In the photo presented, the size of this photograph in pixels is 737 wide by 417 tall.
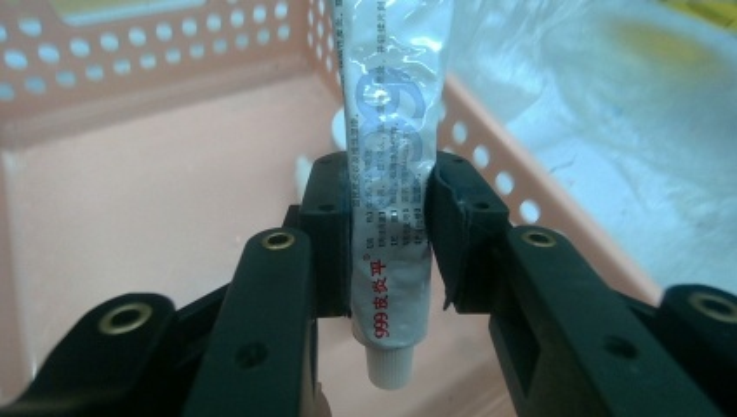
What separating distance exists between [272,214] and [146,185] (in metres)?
0.07

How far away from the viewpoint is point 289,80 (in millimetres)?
269

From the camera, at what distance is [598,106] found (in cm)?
28.9

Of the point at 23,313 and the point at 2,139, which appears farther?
the point at 2,139

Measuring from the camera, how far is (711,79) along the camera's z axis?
0.33m

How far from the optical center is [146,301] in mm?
63

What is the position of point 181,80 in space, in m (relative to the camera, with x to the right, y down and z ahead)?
(-0.126, -0.086, 0.252)

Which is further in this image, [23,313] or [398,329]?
[23,313]

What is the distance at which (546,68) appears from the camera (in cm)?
30.5

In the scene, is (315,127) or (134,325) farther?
(315,127)

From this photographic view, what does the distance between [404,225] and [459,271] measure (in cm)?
2.1

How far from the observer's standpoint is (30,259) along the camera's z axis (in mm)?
182

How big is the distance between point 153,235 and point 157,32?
0.12 m

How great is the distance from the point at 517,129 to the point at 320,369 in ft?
0.67

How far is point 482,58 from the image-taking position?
304mm

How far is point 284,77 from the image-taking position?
0.885 ft

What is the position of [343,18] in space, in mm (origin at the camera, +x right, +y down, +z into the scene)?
(-5, -39, 77)

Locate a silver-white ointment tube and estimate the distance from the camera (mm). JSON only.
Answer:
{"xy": [390, 139], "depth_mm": 81}
